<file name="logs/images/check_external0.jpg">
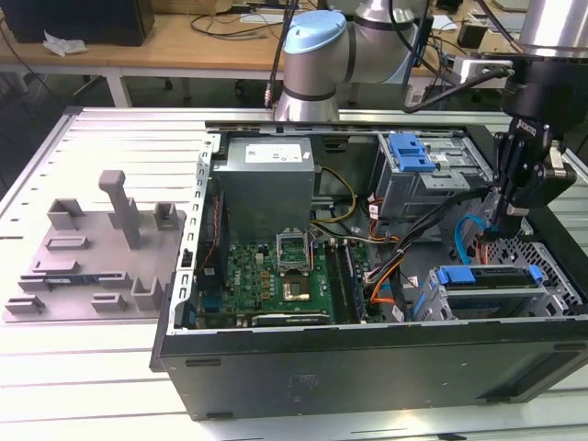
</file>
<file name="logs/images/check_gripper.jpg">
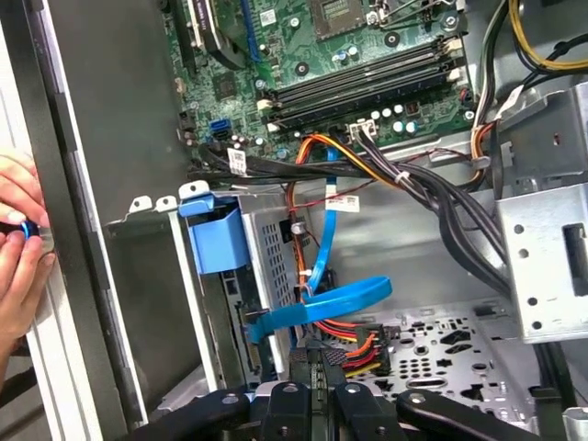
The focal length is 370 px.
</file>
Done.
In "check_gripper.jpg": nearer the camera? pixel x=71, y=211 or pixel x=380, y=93 pixel x=71, y=211
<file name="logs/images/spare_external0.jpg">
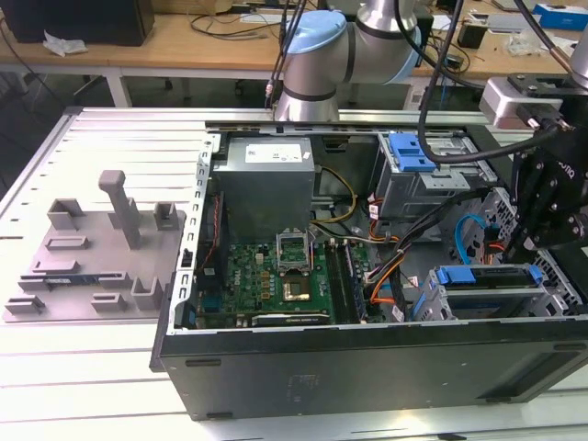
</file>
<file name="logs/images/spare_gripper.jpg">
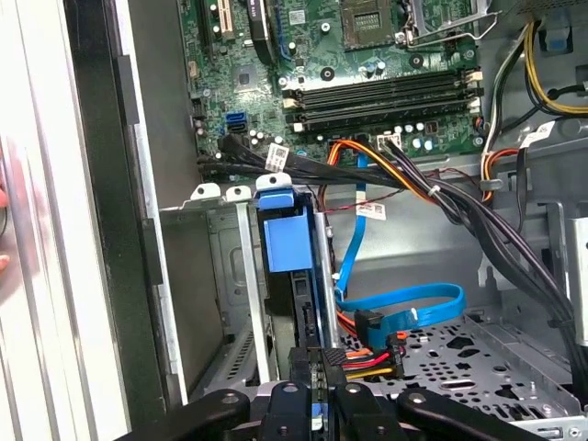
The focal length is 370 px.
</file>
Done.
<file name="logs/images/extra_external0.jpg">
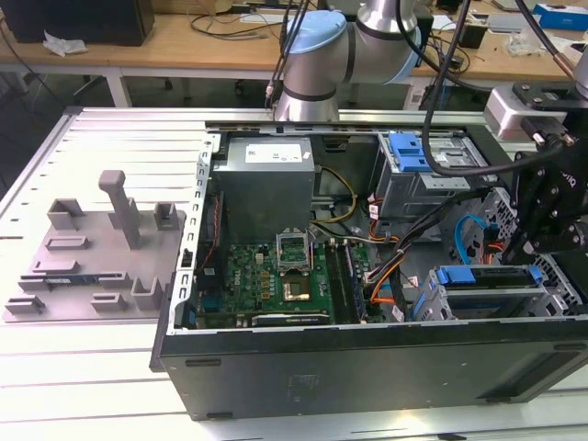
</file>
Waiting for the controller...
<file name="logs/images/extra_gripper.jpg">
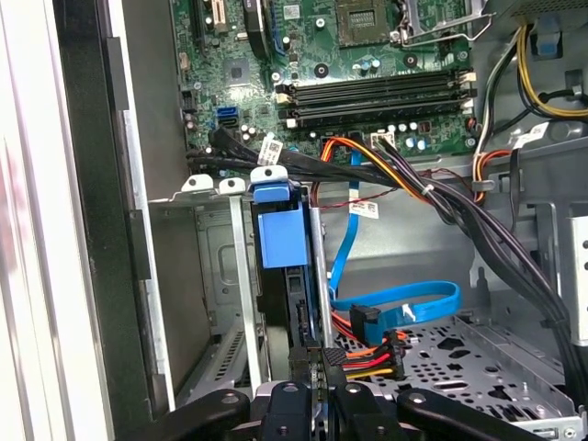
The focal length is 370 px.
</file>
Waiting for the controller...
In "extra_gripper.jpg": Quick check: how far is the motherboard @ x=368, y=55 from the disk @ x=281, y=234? approx. 20.9 centimetres
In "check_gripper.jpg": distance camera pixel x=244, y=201 approx. 20.2 centimetres
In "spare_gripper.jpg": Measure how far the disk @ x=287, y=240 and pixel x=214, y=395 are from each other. approx. 8.5 centimetres
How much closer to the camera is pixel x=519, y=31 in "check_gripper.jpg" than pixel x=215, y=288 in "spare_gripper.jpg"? 9.5 centimetres
